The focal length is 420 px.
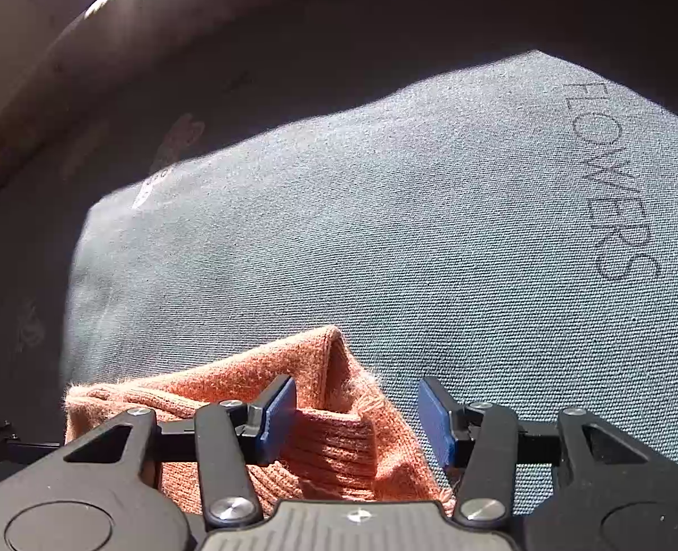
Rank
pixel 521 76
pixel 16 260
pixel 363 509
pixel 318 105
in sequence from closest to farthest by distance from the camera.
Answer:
pixel 363 509 → pixel 521 76 → pixel 318 105 → pixel 16 260

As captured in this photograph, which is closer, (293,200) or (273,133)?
(293,200)

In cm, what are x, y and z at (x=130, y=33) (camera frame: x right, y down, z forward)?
(-36.5, -42.2, 58.9)

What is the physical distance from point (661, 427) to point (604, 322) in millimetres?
43

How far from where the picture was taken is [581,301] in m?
0.13

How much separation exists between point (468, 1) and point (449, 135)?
162 mm

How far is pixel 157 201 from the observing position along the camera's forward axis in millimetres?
320

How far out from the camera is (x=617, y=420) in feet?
0.36

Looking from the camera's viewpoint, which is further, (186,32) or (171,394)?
(186,32)

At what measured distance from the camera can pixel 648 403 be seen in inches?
4.22

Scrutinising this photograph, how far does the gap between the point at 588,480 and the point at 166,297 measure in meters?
0.24

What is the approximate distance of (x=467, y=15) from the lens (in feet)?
0.85

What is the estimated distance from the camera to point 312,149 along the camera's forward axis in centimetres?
25.1

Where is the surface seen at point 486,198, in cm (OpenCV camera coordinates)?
(6.3, -3.3, 17.4)

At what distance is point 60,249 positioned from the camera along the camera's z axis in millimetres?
408

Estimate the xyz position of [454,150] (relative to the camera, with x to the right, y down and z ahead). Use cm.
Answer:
(5.5, -6.1, 19.6)

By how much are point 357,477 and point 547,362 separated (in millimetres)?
75

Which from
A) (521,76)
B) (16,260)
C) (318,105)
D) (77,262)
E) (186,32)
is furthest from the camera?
(186,32)

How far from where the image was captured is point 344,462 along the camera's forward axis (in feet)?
0.43

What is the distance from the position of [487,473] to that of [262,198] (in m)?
0.21

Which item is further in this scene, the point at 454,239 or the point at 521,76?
the point at 521,76

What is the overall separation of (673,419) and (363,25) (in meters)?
0.35

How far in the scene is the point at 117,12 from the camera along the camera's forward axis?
0.55 metres
